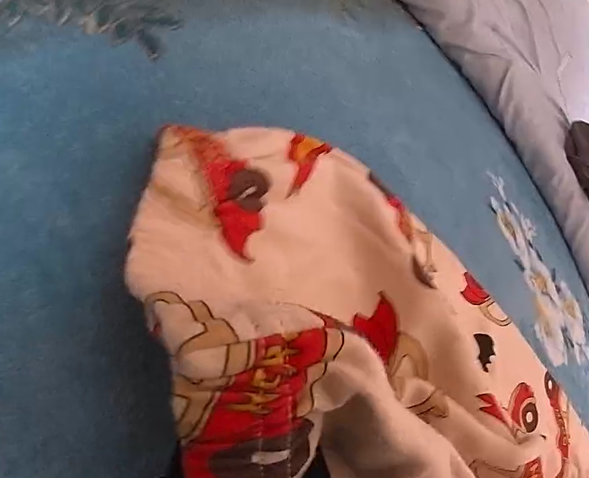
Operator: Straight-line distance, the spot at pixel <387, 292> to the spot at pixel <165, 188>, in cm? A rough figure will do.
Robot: Estimated: 11 centimeters.
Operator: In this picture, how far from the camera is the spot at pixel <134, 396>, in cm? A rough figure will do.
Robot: About 12 centimeters.
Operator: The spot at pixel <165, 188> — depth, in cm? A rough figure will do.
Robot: The camera is 14 centimeters from the spot at pixel <165, 188>.
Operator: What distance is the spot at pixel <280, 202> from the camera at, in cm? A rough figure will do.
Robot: 18 centimeters from the camera.
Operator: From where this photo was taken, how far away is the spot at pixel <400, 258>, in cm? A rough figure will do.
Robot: About 19 centimeters.
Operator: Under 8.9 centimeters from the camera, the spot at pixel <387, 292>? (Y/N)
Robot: N
